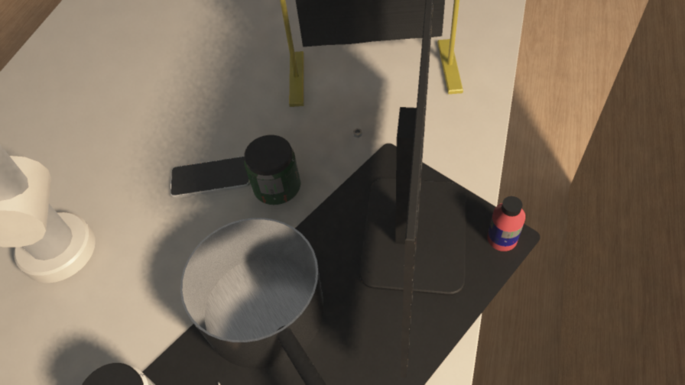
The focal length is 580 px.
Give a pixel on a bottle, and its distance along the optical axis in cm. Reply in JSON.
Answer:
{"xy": [506, 224], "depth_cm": 89.6}

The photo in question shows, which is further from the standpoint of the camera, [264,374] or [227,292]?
[227,292]

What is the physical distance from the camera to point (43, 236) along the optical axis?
927 millimetres

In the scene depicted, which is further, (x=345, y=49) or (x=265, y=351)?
(x=345, y=49)

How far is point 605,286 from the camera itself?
4.312 ft

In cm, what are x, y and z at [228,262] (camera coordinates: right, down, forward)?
(-18.8, 11.5, 94.9)

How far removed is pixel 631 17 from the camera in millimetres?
2515

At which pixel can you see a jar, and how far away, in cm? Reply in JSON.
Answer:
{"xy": [272, 169], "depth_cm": 96.5}

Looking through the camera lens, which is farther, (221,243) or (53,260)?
(53,260)

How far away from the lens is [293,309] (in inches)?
36.04

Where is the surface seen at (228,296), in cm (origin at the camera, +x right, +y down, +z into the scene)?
(-18.6, 16.9, 93.8)

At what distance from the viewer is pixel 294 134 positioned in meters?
1.142

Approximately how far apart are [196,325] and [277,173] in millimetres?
297

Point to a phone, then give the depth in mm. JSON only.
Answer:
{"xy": [209, 177], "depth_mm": 1083}

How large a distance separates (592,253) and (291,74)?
90.8 centimetres

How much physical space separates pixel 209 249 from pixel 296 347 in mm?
229

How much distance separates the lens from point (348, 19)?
3.590 ft

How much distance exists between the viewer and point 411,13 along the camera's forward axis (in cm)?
109.0

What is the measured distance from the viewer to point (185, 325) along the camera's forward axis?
3.017ft

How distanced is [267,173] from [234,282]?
190 mm
